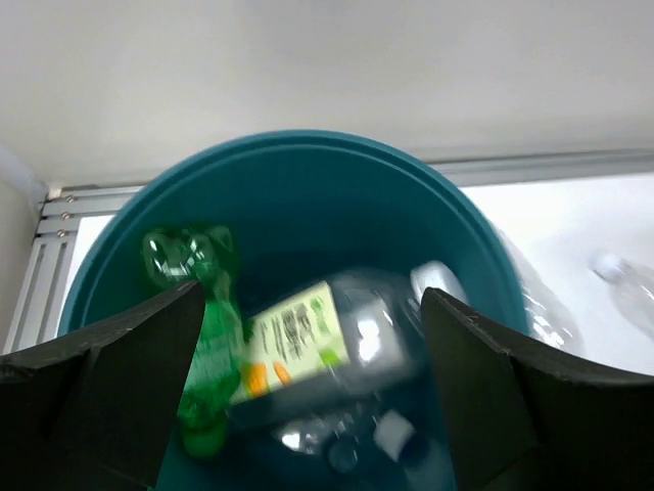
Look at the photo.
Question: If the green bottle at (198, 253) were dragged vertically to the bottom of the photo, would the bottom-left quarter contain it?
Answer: yes

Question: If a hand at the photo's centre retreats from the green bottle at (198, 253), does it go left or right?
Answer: right

